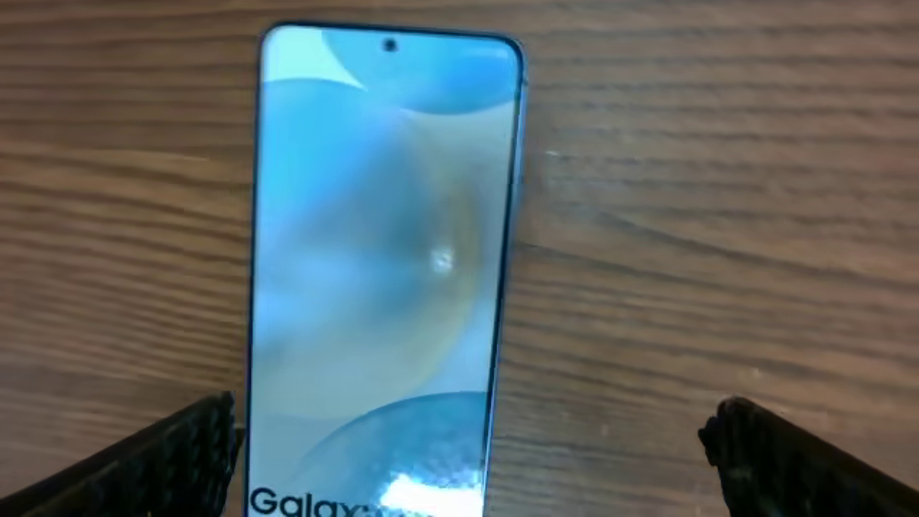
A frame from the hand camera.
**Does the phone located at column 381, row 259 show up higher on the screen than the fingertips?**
yes

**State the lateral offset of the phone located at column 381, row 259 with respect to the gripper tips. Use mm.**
left 22 millimeters

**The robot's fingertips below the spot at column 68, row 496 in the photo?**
no

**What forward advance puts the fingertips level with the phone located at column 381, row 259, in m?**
approx. 0.049 meters

